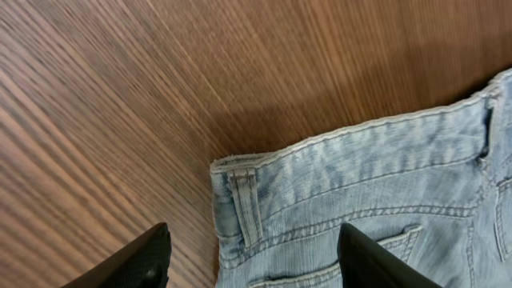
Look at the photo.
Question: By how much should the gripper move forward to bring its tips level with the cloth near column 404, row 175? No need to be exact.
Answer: 7 cm

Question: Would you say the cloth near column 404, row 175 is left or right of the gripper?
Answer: Right

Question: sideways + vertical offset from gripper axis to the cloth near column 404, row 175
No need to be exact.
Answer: 10 cm right, 2 cm down

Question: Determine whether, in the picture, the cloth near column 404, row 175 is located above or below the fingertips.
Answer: Above

